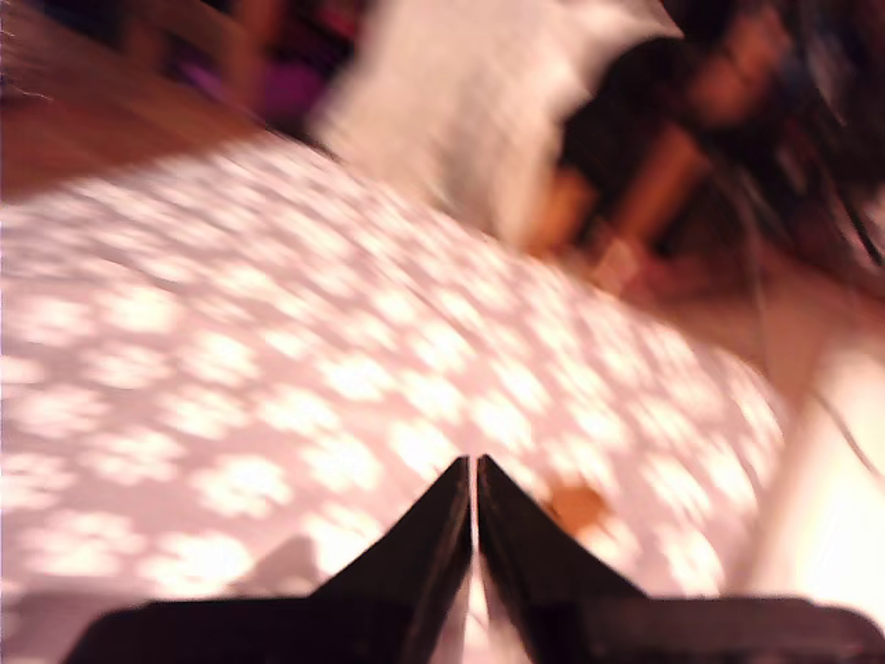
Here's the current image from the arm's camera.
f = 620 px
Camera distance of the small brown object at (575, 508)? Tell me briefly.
The distance between the lens and the small brown object at (575, 508) is 25.1 centimetres.
